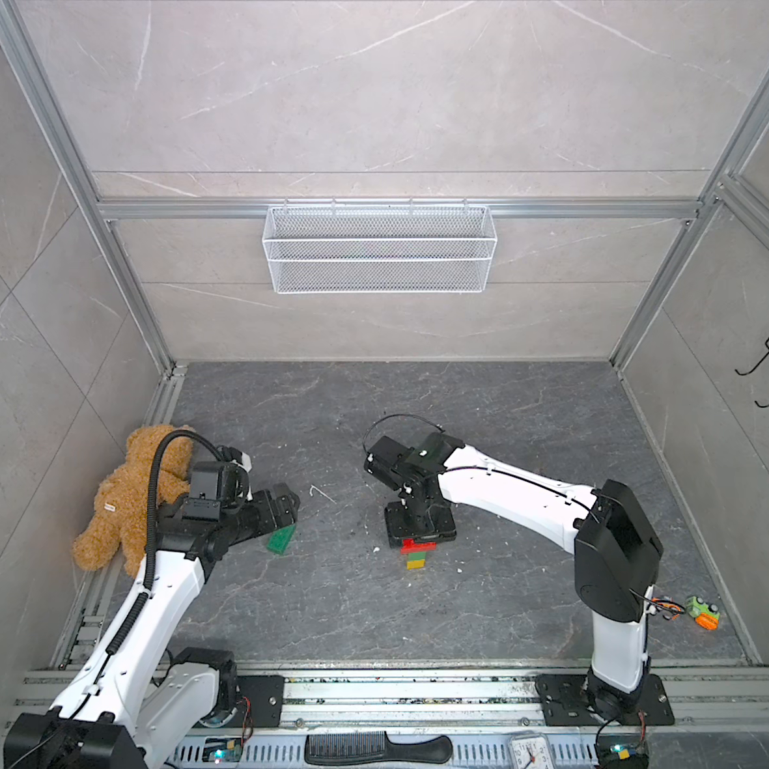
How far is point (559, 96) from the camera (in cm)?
80.0
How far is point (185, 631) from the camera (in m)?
0.824
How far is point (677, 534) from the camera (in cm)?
94.4
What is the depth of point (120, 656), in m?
0.445
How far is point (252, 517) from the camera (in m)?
0.717
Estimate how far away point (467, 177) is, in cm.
90.4
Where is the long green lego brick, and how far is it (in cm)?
(278, 540), 91.2 cm
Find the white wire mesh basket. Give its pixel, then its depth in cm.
(326, 254), 90.2 cm
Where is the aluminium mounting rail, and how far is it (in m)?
(710, 701), 0.764 m
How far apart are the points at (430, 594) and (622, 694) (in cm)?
32.6
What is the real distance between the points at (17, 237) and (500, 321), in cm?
97.5
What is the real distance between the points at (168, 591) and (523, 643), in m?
0.603
